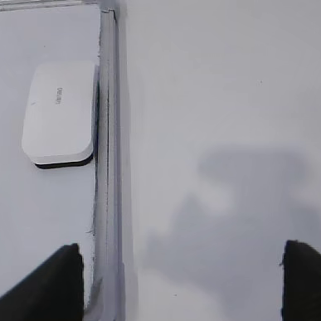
the eraser seen at (60, 115) grip opening (centimetres): 6.4
closest between the eraser seen at (60, 115) and the blackboard seen at (107, 319): blackboard
